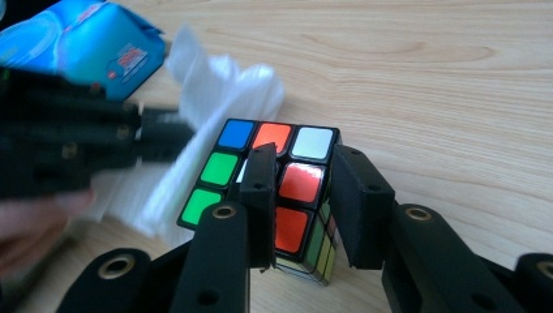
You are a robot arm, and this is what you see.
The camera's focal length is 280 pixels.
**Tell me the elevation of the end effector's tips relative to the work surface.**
The tips are 0.054 m up.

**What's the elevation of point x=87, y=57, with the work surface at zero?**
It's 0.052 m up.

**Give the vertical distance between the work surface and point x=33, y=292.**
It's 0.000 m up.

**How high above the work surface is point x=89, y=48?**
It's 0.055 m up.

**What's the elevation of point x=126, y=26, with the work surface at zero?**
Its height is 0.049 m.

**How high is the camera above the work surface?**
It's 0.150 m up.

